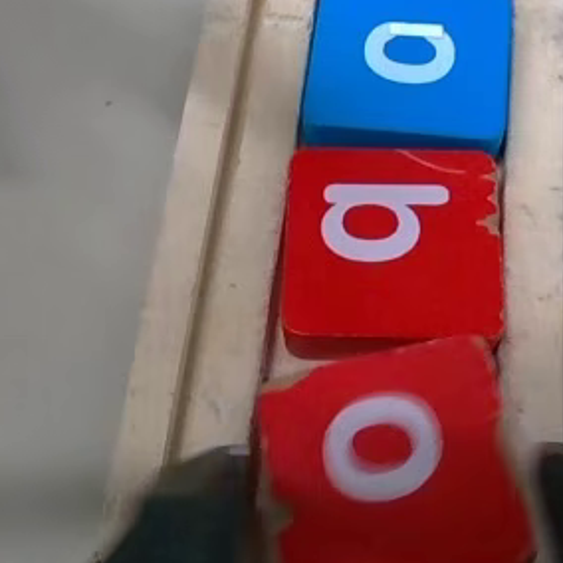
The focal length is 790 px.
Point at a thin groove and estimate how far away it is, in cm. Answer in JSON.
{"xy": [230, 145], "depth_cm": 12.9}
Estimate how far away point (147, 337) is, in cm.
11.7
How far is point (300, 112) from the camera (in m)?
0.124
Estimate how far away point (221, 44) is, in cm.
13.5
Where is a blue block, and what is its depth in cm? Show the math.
Location: (411, 54)
Edges: (311, 57), (508, 69)
Apparent span = √((508 - 311)² + (69 - 57)²) = 197 px
Physical span ≈ 3.1 cm
Depth = focal length · physical span / apparent span = 790 · 3.1 / 197 = 12.4 cm
